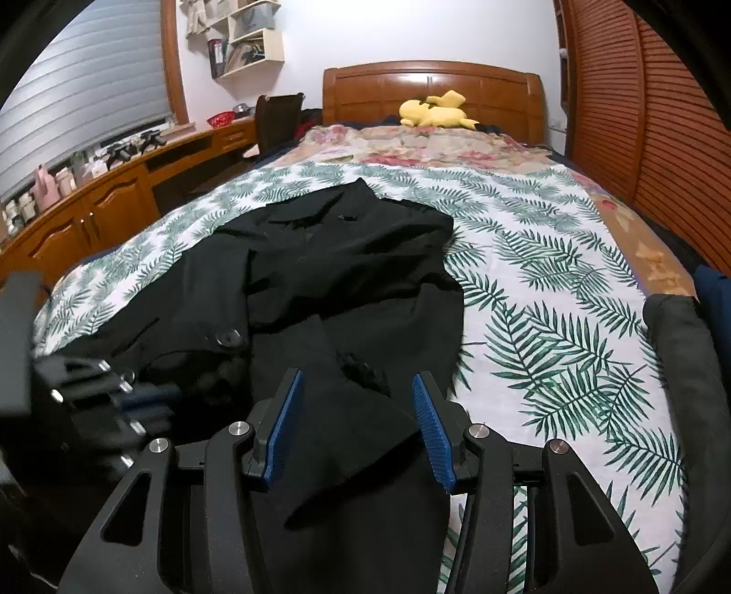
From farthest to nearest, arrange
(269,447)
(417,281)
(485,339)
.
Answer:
(417,281) → (485,339) → (269,447)

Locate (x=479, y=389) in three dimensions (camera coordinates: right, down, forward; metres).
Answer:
(0.105, 0.073, 0.216)

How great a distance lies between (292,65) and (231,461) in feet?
7.88

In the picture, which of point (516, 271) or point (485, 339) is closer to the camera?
point (485, 339)

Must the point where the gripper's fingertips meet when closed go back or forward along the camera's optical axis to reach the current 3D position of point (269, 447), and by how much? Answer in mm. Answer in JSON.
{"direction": "back", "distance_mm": 59}

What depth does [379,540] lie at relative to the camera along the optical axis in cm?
11.4

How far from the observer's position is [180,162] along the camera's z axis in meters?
1.18

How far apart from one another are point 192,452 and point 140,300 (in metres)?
0.40

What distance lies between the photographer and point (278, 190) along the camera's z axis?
2.284 feet

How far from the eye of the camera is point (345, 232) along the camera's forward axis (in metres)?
0.44

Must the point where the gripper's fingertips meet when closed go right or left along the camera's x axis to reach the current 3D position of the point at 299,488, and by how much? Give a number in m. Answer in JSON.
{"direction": "left", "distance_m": 0.034}

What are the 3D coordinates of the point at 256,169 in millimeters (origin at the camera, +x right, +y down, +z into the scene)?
(-427, -573, 1054)

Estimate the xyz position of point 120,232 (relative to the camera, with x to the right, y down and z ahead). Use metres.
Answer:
(-1.101, -0.333, 0.933)

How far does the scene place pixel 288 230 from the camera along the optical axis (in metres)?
0.48

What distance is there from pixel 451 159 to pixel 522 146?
0.68 meters

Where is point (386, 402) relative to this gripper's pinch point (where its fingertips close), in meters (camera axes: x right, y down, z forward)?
(0.018, 0.027, 0.044)

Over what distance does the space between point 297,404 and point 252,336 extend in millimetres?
188

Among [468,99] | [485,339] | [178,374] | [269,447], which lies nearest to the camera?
[269,447]

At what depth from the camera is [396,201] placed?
485 mm

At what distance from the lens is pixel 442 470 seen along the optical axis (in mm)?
69

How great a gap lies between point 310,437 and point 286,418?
0.09 m

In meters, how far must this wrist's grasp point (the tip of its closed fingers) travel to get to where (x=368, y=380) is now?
0.06

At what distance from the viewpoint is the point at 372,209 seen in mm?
488

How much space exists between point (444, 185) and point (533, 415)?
0.59 meters

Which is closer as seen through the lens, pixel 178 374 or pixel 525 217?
pixel 178 374

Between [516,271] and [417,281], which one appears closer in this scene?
[417,281]

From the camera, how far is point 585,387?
191 millimetres
